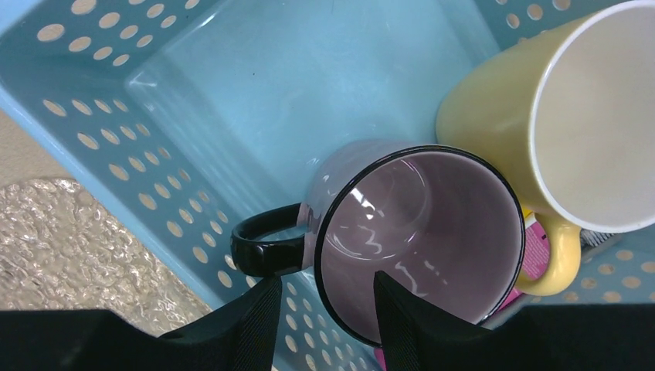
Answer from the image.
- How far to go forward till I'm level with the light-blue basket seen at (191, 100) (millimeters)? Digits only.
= 90
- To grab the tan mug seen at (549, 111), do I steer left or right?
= right
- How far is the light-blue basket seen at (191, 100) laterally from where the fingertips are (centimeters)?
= left by 8
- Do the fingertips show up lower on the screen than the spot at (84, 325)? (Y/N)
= N
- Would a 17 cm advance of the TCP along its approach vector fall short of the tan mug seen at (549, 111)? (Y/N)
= N
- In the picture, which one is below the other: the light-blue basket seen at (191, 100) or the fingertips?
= the fingertips
